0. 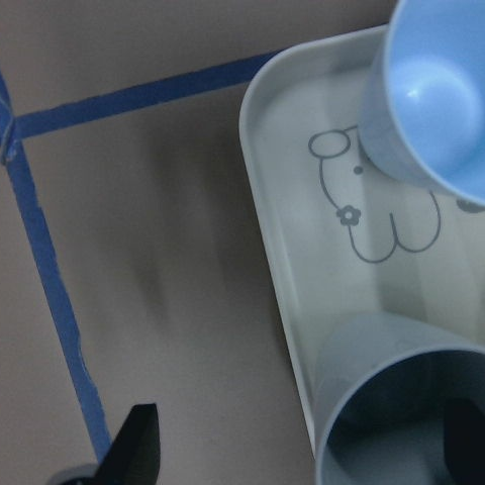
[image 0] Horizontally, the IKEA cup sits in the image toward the right.
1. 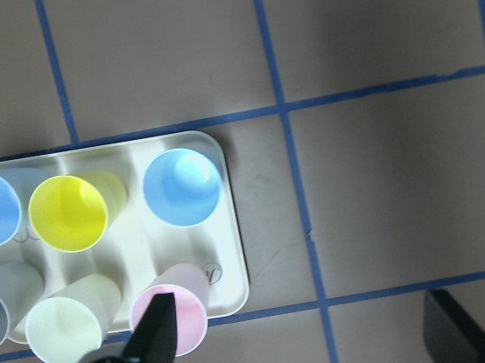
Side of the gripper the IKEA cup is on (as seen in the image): left
